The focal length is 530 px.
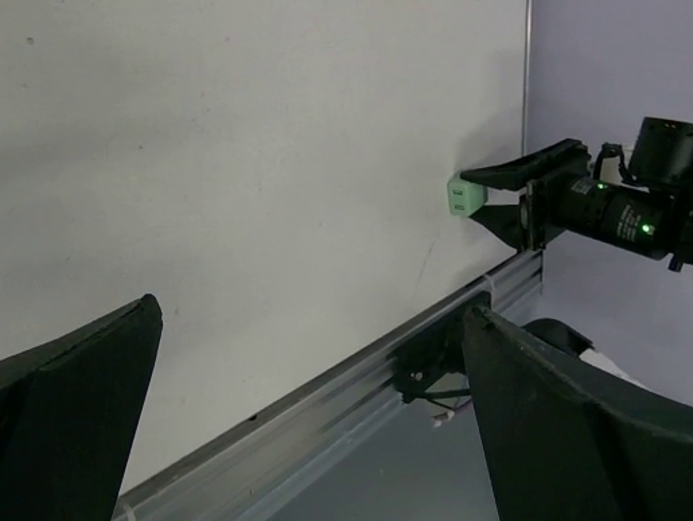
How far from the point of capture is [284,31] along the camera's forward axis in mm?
380

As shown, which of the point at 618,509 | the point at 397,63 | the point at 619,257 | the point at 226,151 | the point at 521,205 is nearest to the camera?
the point at 618,509

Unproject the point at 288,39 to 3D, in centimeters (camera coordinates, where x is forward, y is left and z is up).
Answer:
(38.5, 4.3, 16.3)

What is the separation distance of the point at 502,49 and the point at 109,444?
64.9cm

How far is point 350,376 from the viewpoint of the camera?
0.513 m

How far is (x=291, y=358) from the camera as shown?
0.448 m

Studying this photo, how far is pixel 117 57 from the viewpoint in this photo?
0.959ft

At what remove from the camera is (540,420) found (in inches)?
3.73

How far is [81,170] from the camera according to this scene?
28.8cm

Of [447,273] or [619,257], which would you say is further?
[619,257]

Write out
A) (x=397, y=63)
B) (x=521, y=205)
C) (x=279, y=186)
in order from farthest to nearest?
(x=521, y=205) > (x=397, y=63) > (x=279, y=186)

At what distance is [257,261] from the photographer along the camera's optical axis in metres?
0.399

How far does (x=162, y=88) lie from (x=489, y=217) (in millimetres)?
388

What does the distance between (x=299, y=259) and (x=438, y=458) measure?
397 millimetres

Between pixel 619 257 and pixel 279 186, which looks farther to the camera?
pixel 619 257

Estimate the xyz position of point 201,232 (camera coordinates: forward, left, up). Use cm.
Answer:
(35.6, 9.9, 1.9)

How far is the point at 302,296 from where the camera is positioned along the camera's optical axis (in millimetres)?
445

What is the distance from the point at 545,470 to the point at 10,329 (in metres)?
0.281

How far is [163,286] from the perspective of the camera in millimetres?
342

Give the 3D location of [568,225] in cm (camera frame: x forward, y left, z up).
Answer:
(52.6, -22.0, 3.5)

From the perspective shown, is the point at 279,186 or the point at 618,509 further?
the point at 279,186

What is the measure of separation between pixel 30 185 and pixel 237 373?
202 mm

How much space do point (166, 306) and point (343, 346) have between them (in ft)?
0.658
